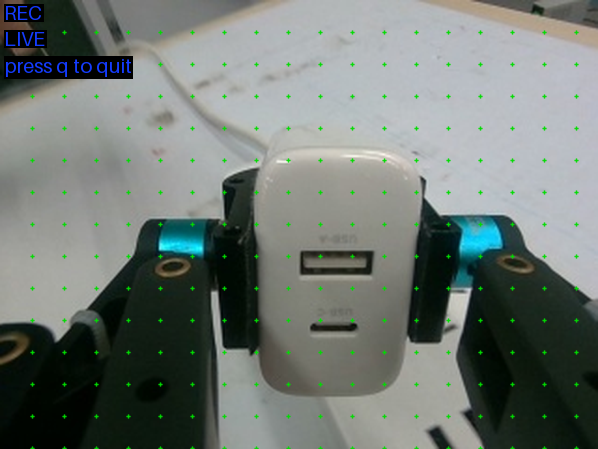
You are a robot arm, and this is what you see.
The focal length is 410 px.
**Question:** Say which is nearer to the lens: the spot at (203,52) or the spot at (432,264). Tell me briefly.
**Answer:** The spot at (432,264), by the look of it.

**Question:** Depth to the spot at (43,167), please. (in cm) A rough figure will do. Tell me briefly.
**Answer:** The depth is 35 cm.

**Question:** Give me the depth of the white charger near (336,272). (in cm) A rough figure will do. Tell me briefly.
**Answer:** Around 8 cm.

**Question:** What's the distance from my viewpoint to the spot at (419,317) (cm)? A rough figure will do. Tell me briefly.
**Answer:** 9 cm.

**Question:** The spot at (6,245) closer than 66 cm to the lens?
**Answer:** yes

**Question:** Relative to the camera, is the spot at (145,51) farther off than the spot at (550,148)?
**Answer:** yes

